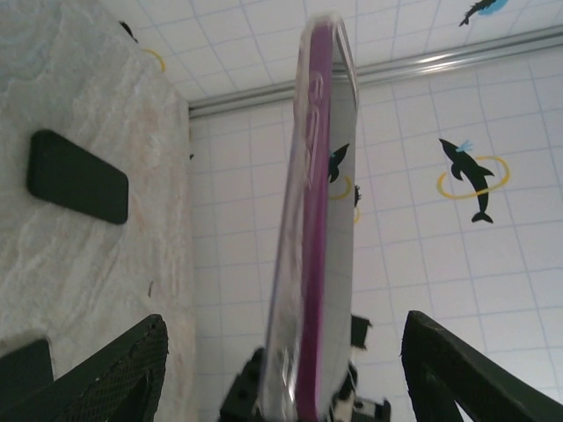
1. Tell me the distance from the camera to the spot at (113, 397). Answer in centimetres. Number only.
6.7
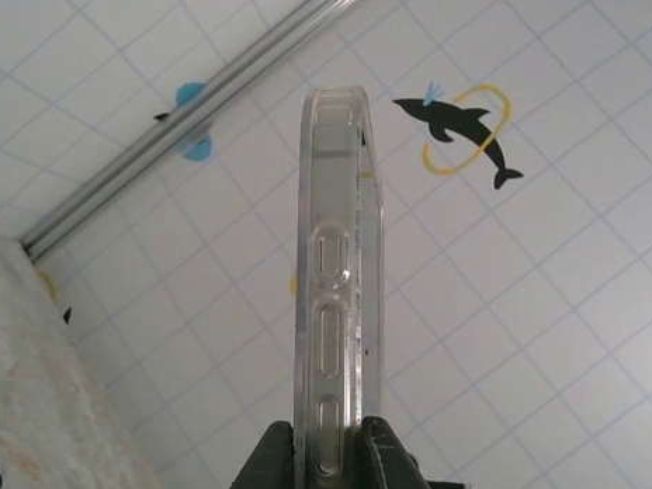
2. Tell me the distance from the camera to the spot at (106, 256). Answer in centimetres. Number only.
78.0
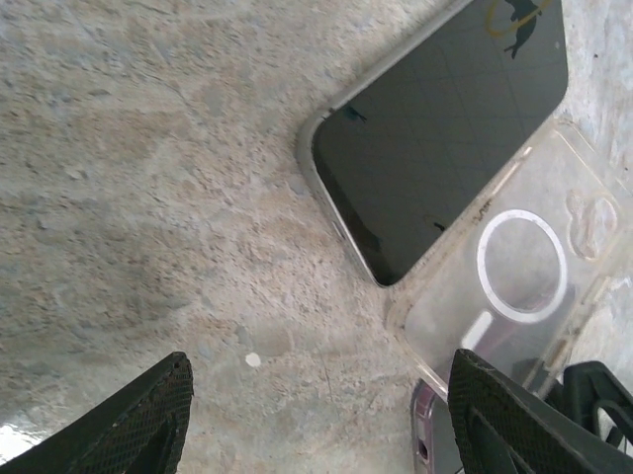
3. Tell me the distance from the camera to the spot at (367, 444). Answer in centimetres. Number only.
17.4
